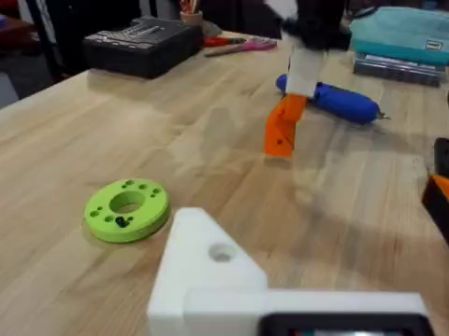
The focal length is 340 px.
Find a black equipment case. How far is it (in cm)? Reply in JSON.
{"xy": [143, 42], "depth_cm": 69.1}
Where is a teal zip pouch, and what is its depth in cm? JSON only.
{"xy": [405, 33], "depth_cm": 72.9}
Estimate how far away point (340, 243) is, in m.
0.377
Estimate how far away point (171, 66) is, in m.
0.742
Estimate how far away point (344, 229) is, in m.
0.392
